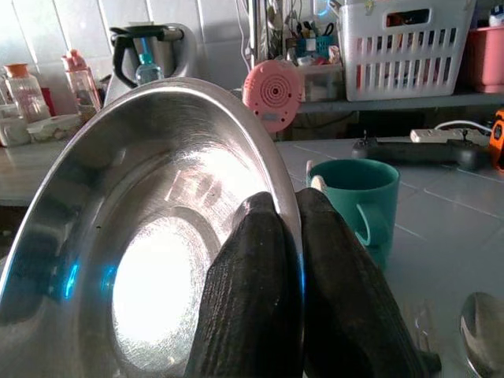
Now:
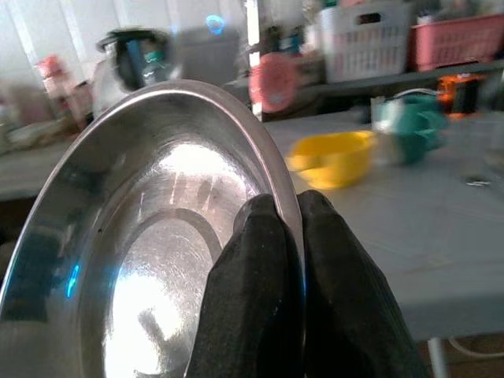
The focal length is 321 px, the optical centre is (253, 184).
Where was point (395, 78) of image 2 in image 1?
[444, 101]
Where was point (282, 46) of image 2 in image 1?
[309, 47]
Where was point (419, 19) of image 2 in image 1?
[492, 18]
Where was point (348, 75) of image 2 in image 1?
[375, 92]
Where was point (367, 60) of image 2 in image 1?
[403, 74]
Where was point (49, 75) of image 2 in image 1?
[71, 68]
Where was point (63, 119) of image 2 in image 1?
[83, 113]
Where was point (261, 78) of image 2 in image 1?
[255, 89]
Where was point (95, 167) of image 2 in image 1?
moved
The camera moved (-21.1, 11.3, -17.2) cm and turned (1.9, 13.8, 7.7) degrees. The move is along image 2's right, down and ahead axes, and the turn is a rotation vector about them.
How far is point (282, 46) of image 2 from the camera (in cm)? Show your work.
Match in image 1: (309, 47)
Lens distortion: small
With the camera's turn undone = (309, 47) rotated by (-1.9, -13.8, -7.7) degrees = (213, 59)
Parallax in x = 213 - 282 = -69 px
Pixels from centre = 213 - 253 = -40 px
Depth = (focal length * move right - pixels from centre * move ahead) / parallax = (321 * (-21.1) - (-40) * (-17.2)) / (-69) = (-6773.1 - 688) / (-69) = -7461.1 / (-69) = 108.1 cm
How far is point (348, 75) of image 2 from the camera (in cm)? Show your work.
Match in image 1: (375, 92)
Lens distortion: small
With the camera's turn undone = (375, 92) rotated by (-1.9, -13.8, -7.7) degrees = (280, 99)
Parallax in x = 280 - 348 = -68 px
Pixels from centre = 280 - 253 = 27 px
Depth = (focal length * move right - pixels from centre * move ahead) / parallax = (321 * (-21.1) - 27 * (-17.2)) / (-68) = (-6773.1 - (-464.4)) / (-68) = -6308.7 / (-68) = 92.8 cm
